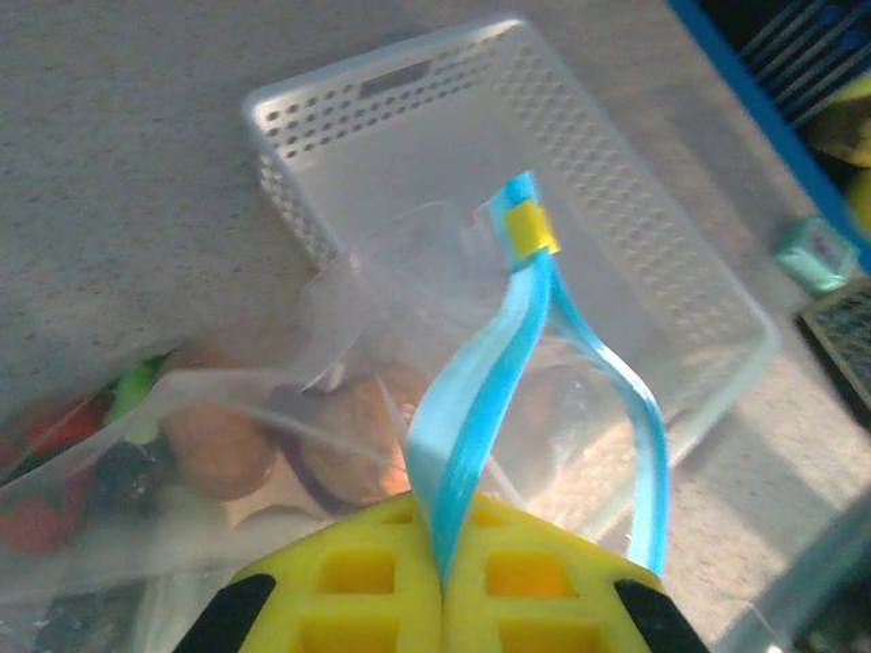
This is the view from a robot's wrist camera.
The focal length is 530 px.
How far do I need to slide sideways to line up with the white perforated basket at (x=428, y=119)? left 0.016 meters
What is the depth gap between the gripper fingertips and the food at (x=225, y=455), along the approach direction only? roughly 0.173 meters
Relative to the TCP, is the food at (x=225, y=455) off to the right? no
In the wrist camera image, does the gripper need to move up or down to point straight at the white perforated basket? up
